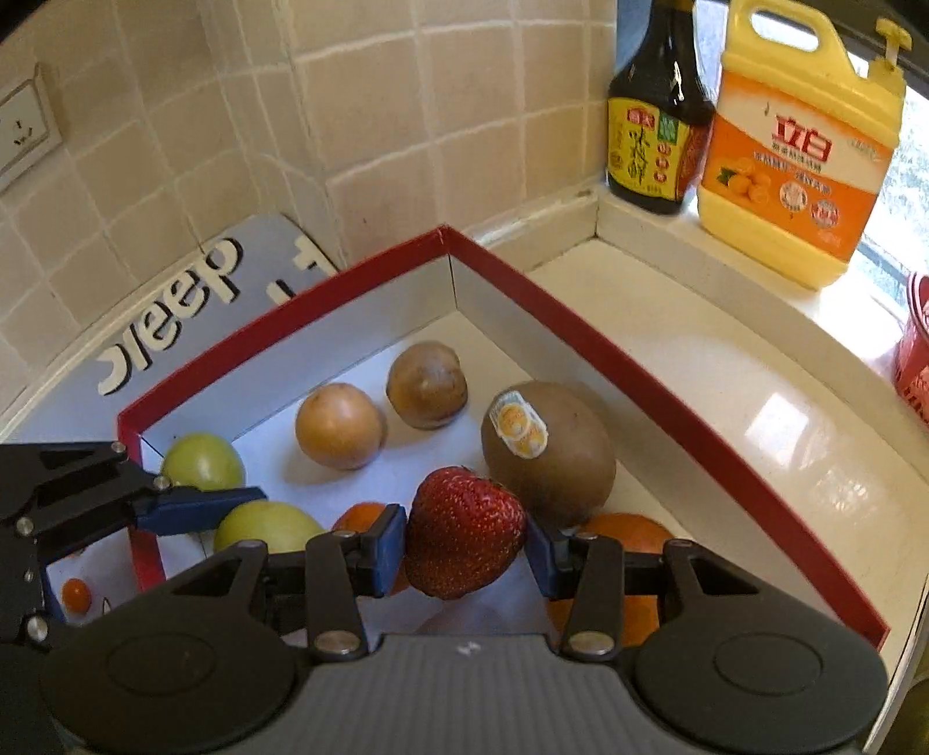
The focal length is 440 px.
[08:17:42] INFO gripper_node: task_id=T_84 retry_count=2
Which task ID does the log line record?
The log line records the task ID T_84.

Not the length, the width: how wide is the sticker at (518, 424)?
17 millimeters.

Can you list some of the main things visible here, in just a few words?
Strawberry, other round produce, red-rimmed box, gripper, two bottles, wall socket

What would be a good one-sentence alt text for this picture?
A black gripper with blue fingertips holds a strawberry over a red-rimmed box of round produce beside a tiled wall.

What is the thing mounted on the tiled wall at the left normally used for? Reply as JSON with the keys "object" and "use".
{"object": "wall socket", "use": "plugging in electrical devices to power them"}

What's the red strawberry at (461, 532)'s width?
33 millimeters.

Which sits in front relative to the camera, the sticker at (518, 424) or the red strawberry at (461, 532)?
The red strawberry.

